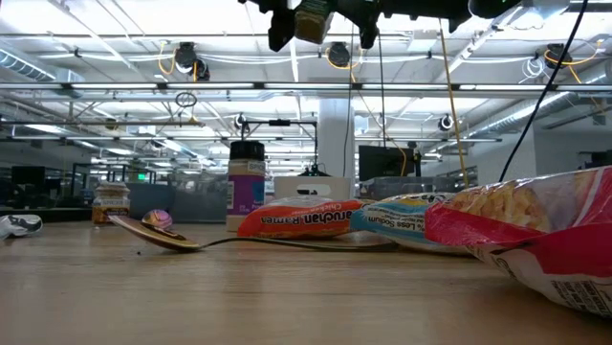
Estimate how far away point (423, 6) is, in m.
0.464
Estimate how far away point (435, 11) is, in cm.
47.4
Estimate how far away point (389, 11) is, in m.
0.472
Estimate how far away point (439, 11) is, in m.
0.473
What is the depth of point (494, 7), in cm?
45.6
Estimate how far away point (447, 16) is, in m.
0.484
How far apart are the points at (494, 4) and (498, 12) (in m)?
0.030
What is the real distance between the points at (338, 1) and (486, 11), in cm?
22.2
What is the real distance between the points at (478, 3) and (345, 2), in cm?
19.6
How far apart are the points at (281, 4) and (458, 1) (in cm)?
26.2
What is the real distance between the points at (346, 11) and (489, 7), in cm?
20.7
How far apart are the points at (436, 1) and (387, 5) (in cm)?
7.1
